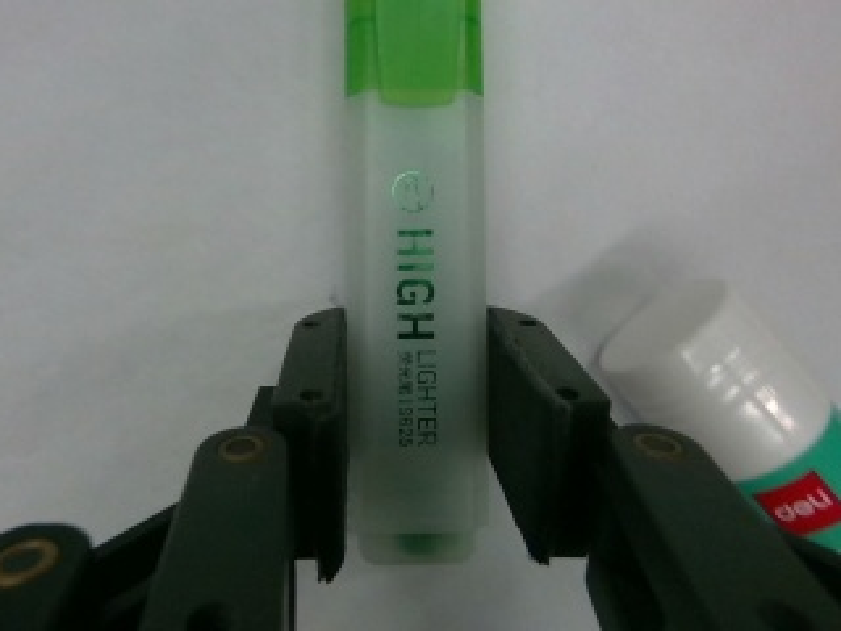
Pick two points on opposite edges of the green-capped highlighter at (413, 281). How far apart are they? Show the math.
True size ~ 2.0 cm
Endpoints: (350, 281), (482, 281)
Apparent size = 482 - 350 = 132 px
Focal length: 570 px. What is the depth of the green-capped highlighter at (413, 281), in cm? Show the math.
Depth = focal length * true size / apparent size = 570 * 2.0 / 132 = 8.6 cm
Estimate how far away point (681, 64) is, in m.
0.11
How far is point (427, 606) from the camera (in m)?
0.11
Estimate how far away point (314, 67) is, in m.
0.11
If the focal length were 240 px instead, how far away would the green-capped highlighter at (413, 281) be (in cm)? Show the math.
Depth = focal length * true size / apparent size = 240 * 2.0 / 132 = 3.6 cm
